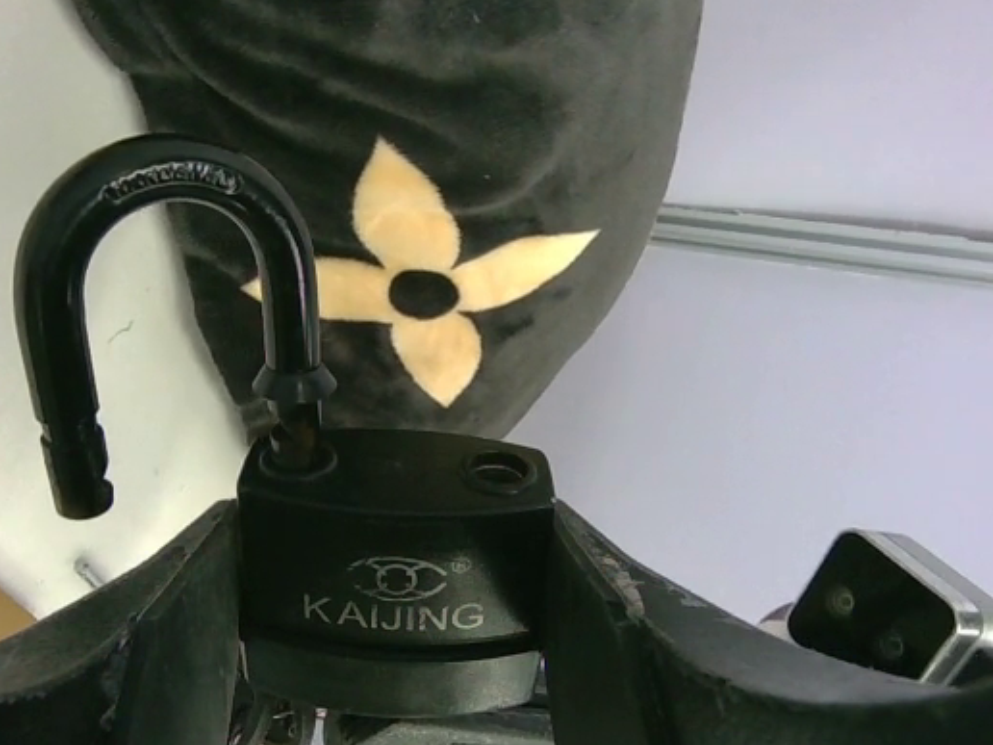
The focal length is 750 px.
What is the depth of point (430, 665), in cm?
12.7
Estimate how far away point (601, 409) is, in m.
0.729
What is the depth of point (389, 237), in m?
0.337
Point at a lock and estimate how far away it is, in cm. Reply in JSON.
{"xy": [393, 563], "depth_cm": 12.4}
